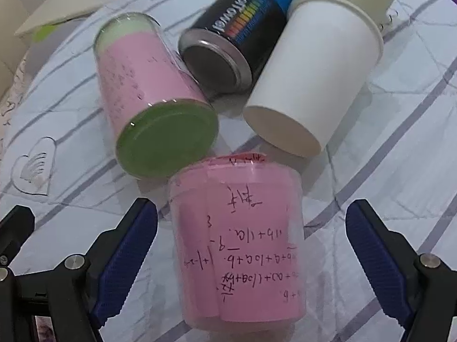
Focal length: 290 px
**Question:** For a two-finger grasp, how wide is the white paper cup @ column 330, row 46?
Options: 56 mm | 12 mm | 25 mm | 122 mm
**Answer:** 56 mm

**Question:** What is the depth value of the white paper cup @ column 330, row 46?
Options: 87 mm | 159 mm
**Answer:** 159 mm

